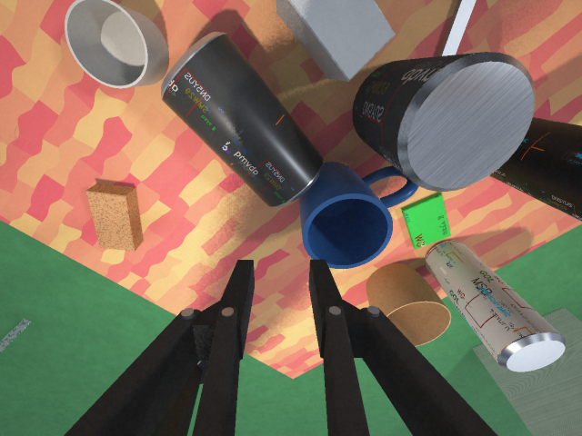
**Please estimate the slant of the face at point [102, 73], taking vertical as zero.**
about 0°

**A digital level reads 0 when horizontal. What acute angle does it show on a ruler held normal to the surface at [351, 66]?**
about 90°

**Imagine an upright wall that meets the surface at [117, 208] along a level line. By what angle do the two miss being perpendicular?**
about 0°

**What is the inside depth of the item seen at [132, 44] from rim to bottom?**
about 0.04 meters

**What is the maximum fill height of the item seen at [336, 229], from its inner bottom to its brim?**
about 0.08 meters

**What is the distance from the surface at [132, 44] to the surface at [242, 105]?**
about 0.11 meters

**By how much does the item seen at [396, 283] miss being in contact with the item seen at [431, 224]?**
about 0.03 meters

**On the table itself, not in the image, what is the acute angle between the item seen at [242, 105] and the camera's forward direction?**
about 36°

